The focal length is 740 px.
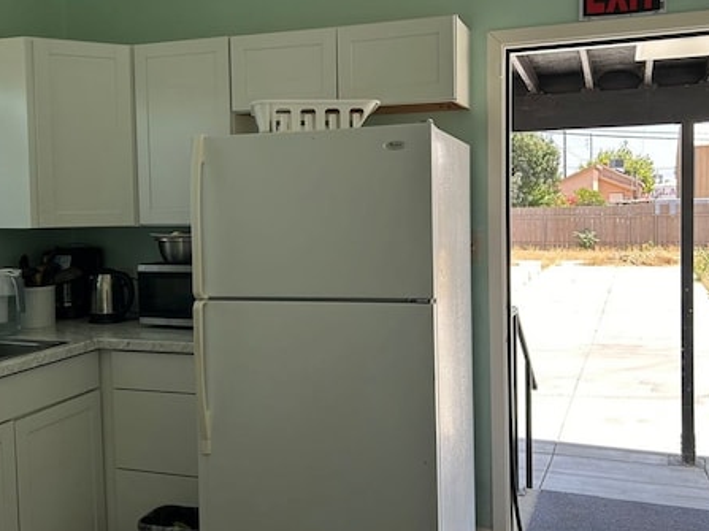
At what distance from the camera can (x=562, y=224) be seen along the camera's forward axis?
204 inches

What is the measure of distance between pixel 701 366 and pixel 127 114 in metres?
3.87

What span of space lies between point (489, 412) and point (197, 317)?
1262 mm

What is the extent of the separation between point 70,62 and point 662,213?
363 centimetres

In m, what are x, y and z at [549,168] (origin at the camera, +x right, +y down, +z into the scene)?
(1.37, -0.68, 5.14)

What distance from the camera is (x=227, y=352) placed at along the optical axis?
2419 millimetres

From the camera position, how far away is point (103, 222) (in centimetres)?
313

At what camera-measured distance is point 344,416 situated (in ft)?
7.59

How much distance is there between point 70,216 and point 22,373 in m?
0.79

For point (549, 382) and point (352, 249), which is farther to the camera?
point (549, 382)

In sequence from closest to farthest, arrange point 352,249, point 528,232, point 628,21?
point 352,249 < point 628,21 < point 528,232

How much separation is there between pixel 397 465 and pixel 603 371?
11.2 ft

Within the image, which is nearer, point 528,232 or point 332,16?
point 332,16

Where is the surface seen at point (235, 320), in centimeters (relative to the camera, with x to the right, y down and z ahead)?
(-39, 18, 240)

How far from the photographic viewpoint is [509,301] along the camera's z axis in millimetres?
3001

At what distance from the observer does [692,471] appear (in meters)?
4.09

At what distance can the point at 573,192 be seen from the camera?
5091mm

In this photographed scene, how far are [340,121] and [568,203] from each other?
2982 millimetres

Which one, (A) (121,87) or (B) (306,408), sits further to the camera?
(A) (121,87)

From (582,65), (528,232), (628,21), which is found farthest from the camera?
(528,232)

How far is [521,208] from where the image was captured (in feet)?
17.2

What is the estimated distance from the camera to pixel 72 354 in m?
2.73

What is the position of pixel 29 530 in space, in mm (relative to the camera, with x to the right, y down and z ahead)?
(-1117, 909, 2556)
